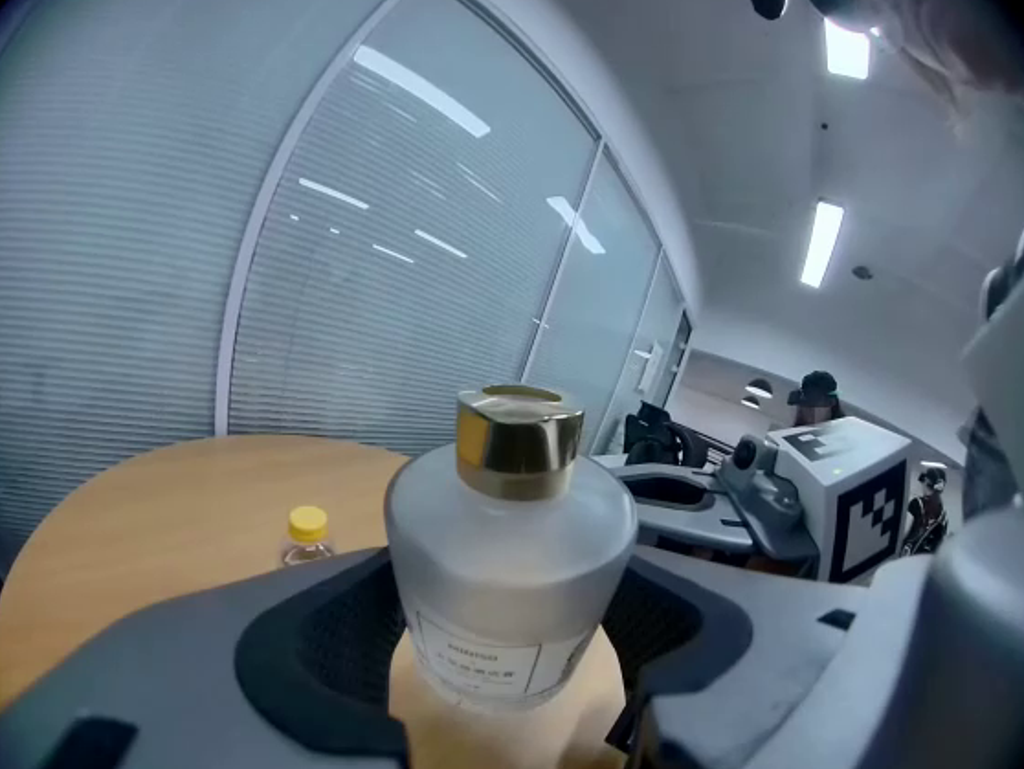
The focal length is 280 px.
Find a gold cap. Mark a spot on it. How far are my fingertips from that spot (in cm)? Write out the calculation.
Where the fingertips would meet: pixel (523, 540), depth ≈ 11.0 cm
Gold cap: pixel (518, 434), depth ≈ 4.8 cm
Ahead = object depth − fingertip depth = 4.8 − 11.0 = -6.2 cm
Right of the fingertips ≈ -0.5 cm
Down from the fingertips ≈ -5.0 cm
Distance = √(ahead² + right² + down²) = √((-6.2)² + (-0.5)² + (-5.0)²) = 8.0 cm
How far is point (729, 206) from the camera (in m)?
1.75
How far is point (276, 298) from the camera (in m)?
0.55
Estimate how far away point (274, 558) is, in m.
0.32
